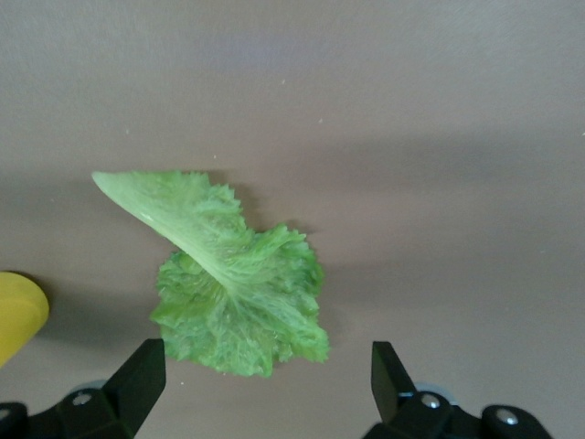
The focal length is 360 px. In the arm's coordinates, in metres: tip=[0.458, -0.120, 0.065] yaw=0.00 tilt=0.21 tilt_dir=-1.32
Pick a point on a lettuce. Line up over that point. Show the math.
Lettuce: at (236, 311)
Going straight down, the gripper lands at: (271, 287)
Error right in the image: about -0.022 m
Error up in the image: about -0.014 m
Image right, in the arm's axes = (cos(yaw), sin(yaw)) = (cos(0.00), sin(0.00)) = (1.000, 0.000)
Image up, in the arm's axes = (-sin(yaw), cos(yaw)) = (0.000, 1.000)
Move = error right * image right + error up * image up = -0.022 * (1.000, 0.000) + (-0.014) * (0.000, 1.000) = (-0.022, -0.014) m
New position = tip + move = (0.458, -0.120) + (-0.022, -0.014) = (0.436, -0.134) m
Length of the move = sqrt((-0.022)^2 + (-0.014)^2) = 0.026 m
Lined up to begin with (within 0.02 m)? 0.026 >= 0.02, so no
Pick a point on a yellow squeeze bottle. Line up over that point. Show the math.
Yellow squeeze bottle: at (23, 301)
Going straight down, the gripper lands at: (271, 287)
Error right in the image: about -0.148 m
Error up in the image: about -0.002 m
Image right, in the arm's axes = (cos(yaw), sin(yaw)) = (cos(0.00), sin(0.00)) = (1.000, 0.000)
Image up, in the arm's axes = (-sin(yaw), cos(yaw)) = (0.000, 1.000)
Move = error right * image right + error up * image up = -0.148 * (1.000, 0.000) + (-0.002) * (0.000, 1.000) = (-0.148, -0.002) m
New position = tip + move = (0.458, -0.120) + (-0.148, -0.002) = (0.310, -0.122) m
Length of the move = sqrt((-0.148)^2 + (-0.002)^2) = 0.148 m
Lined up to begin with (within 0.02 m)? 0.148 >= 0.02, so no
